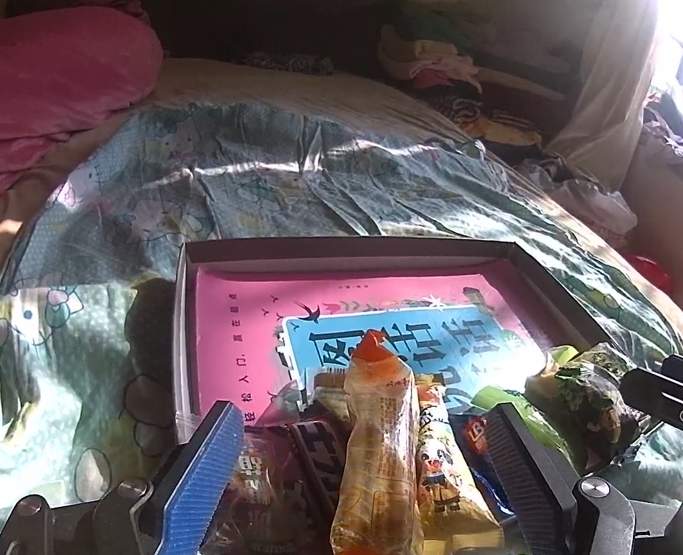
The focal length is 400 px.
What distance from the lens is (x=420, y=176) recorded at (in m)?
0.558

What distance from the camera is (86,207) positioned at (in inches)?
13.50

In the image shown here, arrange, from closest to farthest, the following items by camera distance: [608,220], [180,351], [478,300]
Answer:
[180,351], [478,300], [608,220]

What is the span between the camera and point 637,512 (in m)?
0.057

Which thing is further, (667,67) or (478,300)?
(667,67)

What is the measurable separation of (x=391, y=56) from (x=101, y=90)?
143.5 cm

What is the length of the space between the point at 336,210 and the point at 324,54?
1.644 metres

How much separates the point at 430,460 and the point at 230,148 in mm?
471

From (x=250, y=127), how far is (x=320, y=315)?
378mm

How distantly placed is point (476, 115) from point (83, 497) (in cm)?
171.9

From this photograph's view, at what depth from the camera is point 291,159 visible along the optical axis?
520 millimetres

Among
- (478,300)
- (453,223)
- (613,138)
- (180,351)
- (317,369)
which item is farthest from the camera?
(613,138)

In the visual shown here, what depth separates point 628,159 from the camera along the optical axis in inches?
56.42

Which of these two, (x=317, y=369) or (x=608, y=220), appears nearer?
(x=317, y=369)

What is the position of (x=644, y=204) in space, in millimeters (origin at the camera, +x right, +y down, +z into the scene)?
(1345, -355, 1381)

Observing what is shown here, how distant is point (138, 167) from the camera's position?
1.430ft

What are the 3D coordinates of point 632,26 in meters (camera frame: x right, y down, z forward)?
(1.273, -1.178, 1.152)

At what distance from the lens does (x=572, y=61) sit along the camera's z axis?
1559mm

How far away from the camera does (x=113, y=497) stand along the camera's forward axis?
0.214ft

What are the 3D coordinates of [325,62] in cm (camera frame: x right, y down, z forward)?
(-8.1, -93.6, 155.0)

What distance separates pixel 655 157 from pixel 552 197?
675 millimetres

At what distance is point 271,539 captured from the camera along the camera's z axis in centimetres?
12.0
